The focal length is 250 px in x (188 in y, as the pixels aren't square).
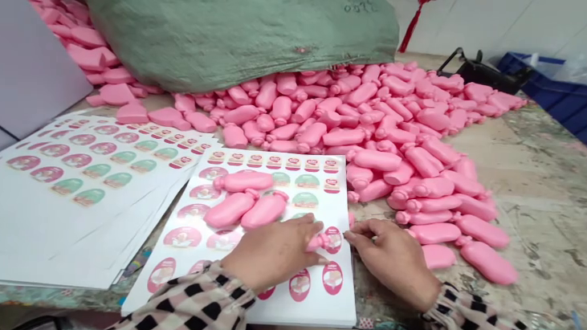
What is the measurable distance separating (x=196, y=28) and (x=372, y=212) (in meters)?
0.559

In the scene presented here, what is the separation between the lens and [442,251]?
0.327 metres

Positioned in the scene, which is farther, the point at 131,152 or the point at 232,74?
the point at 232,74

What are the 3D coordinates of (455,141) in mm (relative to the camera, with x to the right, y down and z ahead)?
(377, -73, 578)

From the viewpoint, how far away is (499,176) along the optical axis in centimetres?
48.9

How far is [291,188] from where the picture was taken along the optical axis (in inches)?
15.90

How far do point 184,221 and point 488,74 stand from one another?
36.56 inches

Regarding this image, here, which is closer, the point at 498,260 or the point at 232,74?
the point at 498,260

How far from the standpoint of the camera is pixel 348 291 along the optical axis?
27.7 cm

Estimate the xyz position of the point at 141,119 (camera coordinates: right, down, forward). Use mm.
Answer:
(-308, -121, 545)

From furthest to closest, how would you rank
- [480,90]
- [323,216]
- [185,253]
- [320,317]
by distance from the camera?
[480,90]
[323,216]
[185,253]
[320,317]

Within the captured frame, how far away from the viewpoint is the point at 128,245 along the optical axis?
335 millimetres

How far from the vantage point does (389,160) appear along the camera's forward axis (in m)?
0.397

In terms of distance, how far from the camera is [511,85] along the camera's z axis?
2.474 ft

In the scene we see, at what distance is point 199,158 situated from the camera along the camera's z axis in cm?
45.2

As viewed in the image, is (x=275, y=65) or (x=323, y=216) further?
(x=275, y=65)

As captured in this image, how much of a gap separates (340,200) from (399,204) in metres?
0.101

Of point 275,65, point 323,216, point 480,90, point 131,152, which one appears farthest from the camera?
point 480,90

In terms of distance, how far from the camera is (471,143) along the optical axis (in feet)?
1.877

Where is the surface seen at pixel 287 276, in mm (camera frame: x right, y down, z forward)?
(-6, 144, 232)

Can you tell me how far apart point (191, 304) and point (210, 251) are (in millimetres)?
138

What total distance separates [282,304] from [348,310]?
2.96 inches

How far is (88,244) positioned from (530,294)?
23.53 inches
